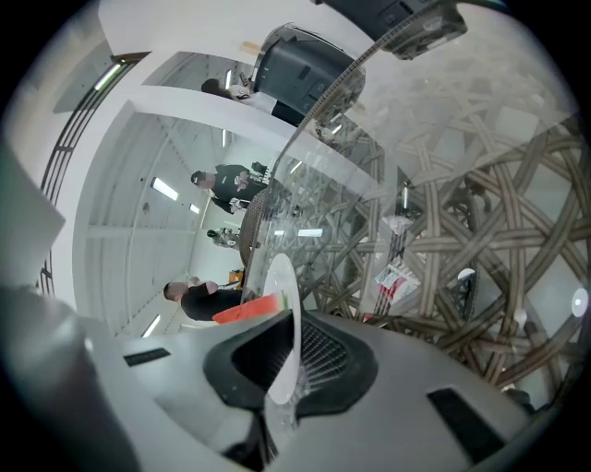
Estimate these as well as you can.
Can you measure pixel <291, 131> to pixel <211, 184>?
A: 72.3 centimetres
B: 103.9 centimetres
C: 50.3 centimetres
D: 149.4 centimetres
B: 103.9 centimetres
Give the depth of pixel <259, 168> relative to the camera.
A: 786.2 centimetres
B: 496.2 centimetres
B: 496.2 centimetres
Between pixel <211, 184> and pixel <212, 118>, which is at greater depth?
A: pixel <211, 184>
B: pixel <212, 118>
A: pixel <211, 184>
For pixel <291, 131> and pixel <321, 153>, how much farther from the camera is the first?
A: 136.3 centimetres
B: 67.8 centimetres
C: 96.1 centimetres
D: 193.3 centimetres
C: 96.1 centimetres
